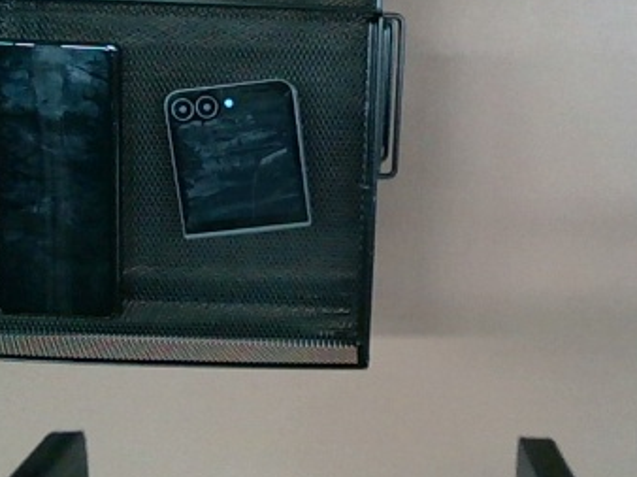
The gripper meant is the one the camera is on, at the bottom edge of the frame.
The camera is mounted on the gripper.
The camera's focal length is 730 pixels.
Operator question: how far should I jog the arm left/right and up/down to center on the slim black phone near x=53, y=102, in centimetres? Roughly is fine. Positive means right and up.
-17, 8
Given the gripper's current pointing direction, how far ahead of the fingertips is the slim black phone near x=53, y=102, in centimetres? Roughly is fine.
30
